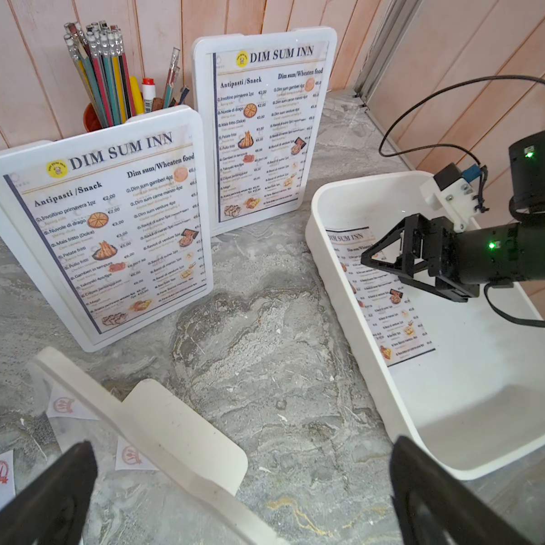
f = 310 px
Q: Suppose the picture is rotated 270 degrees counterclockwise. Is the Dim Sum Inn menu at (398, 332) then in the top or bottom half? Return JSON.
A: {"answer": "bottom"}
Q: Which way should the camera pan to push the Dim Sum Inn menu out of the frame as quickly as possible: left or right? Return JSON.
A: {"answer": "left"}
